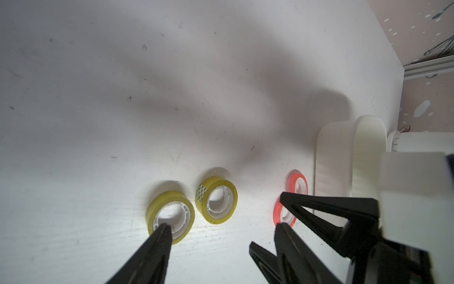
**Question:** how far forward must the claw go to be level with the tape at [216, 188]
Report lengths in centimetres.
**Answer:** 7.8 cm.

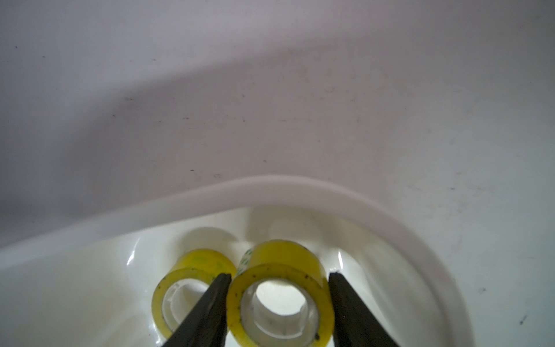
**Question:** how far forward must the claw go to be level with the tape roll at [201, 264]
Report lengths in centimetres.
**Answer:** 1.1 cm.

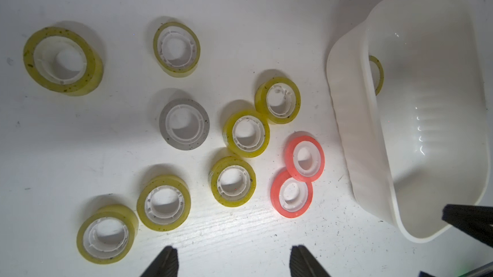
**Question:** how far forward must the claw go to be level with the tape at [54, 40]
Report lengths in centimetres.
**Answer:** 11.2 cm.

